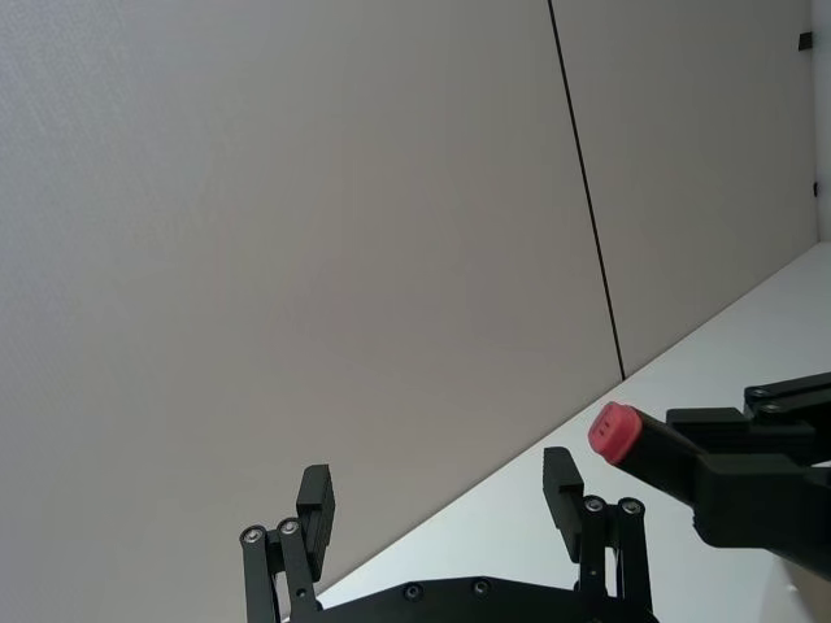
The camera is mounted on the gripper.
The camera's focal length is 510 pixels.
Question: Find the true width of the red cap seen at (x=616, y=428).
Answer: 1 centimeter

